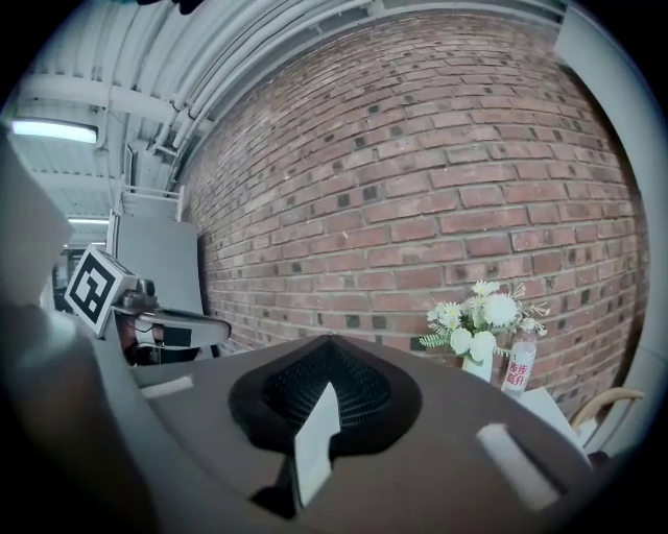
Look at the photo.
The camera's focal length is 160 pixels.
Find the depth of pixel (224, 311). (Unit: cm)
Pixel (224, 311) sits about 79.7 cm away.
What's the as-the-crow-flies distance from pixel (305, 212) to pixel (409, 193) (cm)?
I'd say 32.0 cm.
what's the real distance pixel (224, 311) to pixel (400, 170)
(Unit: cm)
It's about 106.1 cm.
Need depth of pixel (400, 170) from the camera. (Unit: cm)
Around 36.4 cm.
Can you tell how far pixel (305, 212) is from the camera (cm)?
The depth is 50.4 cm.
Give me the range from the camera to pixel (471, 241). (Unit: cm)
Roughly 29.7 cm from the viewpoint.
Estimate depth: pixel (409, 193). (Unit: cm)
Its depth is about 35.8 cm.
